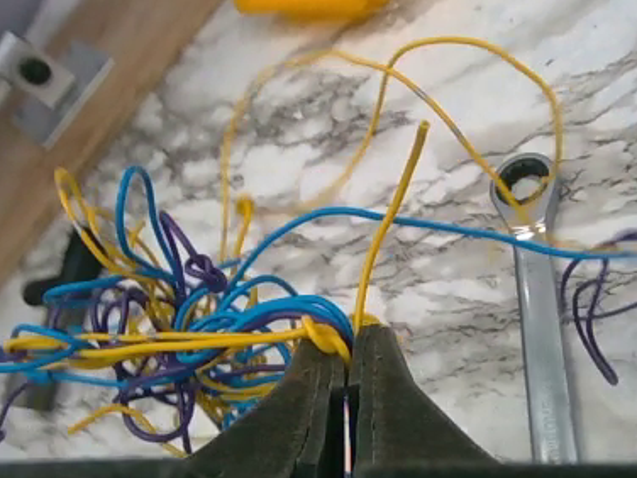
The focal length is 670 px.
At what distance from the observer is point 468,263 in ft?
1.018

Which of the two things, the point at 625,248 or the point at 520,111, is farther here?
the point at 520,111

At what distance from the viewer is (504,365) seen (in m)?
0.276

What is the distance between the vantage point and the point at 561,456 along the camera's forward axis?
0.781 ft

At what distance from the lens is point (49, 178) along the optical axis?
22.35 inches

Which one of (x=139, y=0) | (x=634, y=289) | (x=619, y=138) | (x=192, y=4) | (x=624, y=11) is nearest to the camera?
(x=634, y=289)

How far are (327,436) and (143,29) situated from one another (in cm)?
57.8

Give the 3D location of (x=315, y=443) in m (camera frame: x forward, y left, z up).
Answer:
(0.083, 0.000, -0.026)

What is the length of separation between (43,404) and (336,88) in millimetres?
273

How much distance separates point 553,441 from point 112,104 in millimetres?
456

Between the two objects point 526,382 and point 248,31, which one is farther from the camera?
point 248,31

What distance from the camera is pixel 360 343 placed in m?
0.130

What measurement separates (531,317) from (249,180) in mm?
222

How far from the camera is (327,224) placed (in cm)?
37.6

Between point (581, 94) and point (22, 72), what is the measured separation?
18.30 inches

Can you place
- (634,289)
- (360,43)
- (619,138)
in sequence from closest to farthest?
(634,289) → (619,138) → (360,43)

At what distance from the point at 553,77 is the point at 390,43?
0.121m

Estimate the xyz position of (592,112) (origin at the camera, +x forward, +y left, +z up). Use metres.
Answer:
(0.309, -0.131, 0.061)

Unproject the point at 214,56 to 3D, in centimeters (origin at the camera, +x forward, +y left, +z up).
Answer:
(53.6, 8.0, 14.3)

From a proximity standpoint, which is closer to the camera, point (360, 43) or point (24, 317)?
point (360, 43)

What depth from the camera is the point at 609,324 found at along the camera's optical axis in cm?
25.7

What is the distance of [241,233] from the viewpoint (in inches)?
16.11

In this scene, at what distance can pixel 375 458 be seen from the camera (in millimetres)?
77
